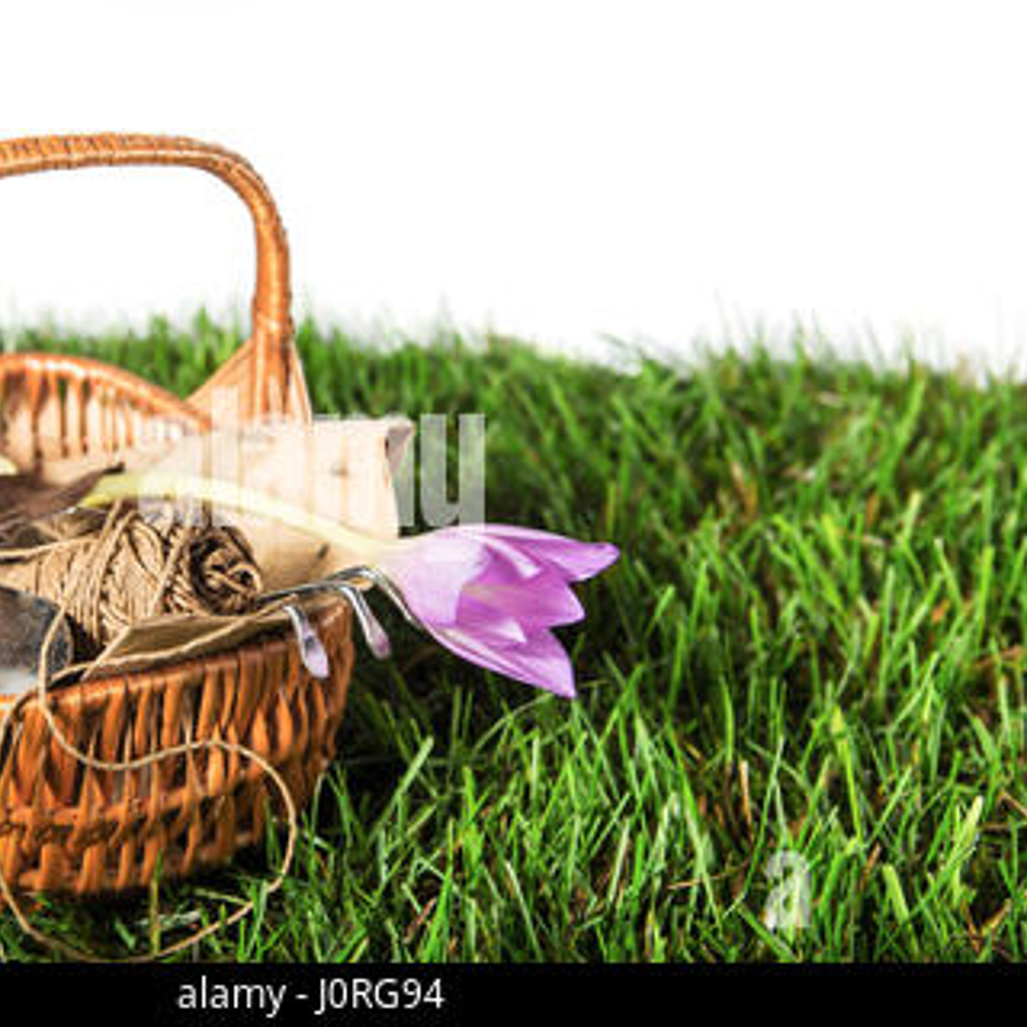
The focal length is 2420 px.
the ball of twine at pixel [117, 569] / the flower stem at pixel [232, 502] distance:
5 centimetres
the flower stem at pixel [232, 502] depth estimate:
83 centimetres
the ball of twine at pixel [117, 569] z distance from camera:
81 centimetres
